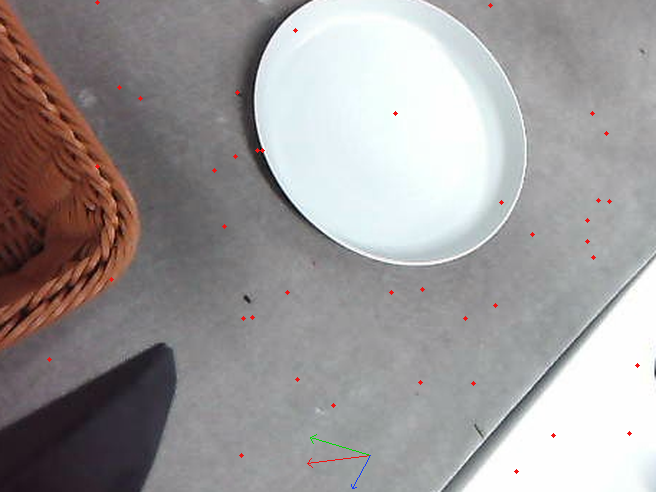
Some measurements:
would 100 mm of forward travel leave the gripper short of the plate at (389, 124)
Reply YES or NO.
YES
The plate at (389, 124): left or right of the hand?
Left
